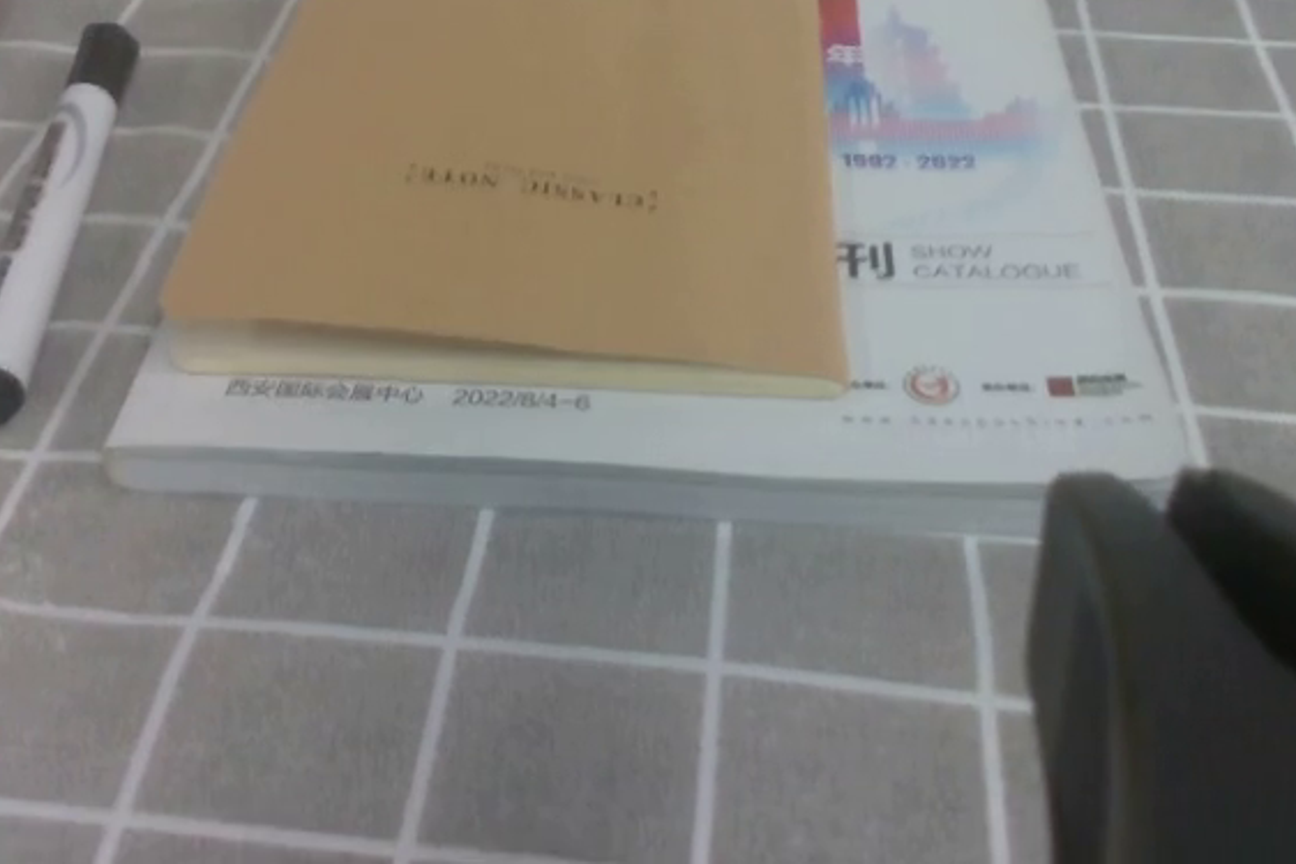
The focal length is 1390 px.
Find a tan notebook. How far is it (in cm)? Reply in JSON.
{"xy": [529, 150], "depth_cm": 32.8}
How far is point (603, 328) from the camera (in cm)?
28.5
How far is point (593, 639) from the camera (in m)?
0.252
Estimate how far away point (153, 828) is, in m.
0.227
